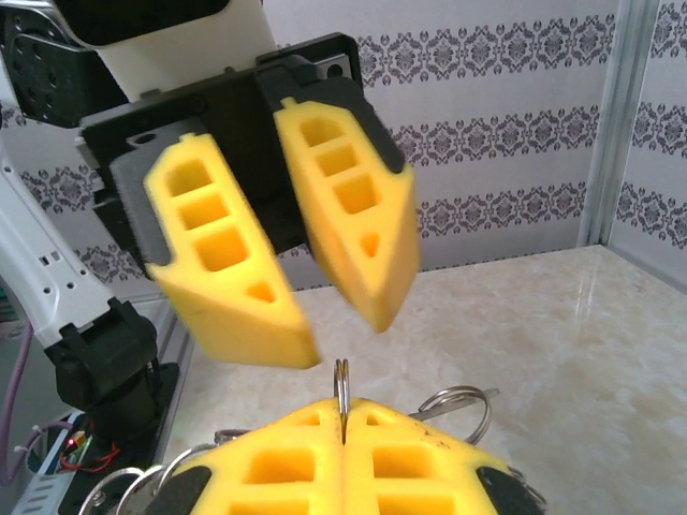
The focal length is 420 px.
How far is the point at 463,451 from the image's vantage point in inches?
2.67

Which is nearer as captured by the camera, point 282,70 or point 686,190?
point 282,70

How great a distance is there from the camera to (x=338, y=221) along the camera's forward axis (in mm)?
98

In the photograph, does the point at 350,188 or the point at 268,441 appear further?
the point at 350,188

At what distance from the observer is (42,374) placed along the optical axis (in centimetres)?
57.1

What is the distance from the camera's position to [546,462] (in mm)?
386

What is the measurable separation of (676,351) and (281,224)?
1.820 feet

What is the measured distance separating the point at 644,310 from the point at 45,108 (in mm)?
688

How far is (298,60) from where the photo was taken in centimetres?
13.5

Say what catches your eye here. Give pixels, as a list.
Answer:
- keyring [341,386]

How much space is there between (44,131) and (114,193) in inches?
24.45

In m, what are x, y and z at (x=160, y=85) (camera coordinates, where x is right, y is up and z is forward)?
(-0.058, 0.056, 0.132)

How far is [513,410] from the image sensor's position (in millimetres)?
444

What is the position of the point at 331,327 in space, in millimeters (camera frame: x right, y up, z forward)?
(-18, -95, 610)

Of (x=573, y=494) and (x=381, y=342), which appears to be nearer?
(x=573, y=494)

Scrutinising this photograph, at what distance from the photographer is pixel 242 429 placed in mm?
455

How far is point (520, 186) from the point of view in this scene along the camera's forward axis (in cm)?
75.8

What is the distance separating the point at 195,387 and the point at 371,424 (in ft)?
1.626
